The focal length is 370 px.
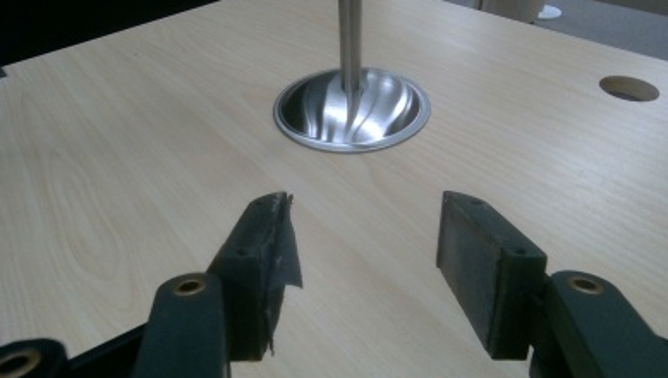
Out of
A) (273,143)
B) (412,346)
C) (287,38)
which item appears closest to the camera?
(412,346)

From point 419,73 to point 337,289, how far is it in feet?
0.882

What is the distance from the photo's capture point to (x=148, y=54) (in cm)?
45.7

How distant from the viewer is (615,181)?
0.279 m

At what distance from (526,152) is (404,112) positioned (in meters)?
0.107

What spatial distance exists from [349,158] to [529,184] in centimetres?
13.8

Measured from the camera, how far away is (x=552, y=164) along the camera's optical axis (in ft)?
0.965

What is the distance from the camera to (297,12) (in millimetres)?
531

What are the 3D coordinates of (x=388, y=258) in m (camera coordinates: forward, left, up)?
(0.239, -0.035, -0.045)

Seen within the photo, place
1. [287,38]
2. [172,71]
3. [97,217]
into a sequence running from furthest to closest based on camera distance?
[287,38]
[172,71]
[97,217]

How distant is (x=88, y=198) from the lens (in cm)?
28.6

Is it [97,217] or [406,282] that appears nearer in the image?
[406,282]

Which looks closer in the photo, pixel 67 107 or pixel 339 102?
pixel 339 102

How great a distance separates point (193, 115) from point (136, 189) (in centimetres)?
10.0

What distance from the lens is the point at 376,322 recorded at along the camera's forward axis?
0.686ft

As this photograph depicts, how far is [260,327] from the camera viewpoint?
0.236ft

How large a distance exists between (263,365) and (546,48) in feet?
1.451

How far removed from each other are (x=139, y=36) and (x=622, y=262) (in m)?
0.566

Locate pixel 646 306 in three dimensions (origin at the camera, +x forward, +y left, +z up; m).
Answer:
(0.210, -0.177, -0.067)

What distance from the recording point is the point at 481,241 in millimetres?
78

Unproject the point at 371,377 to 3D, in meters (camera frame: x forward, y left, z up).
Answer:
(0.188, -0.019, -0.096)

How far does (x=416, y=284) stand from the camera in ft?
0.738

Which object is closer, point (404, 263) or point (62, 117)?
point (404, 263)
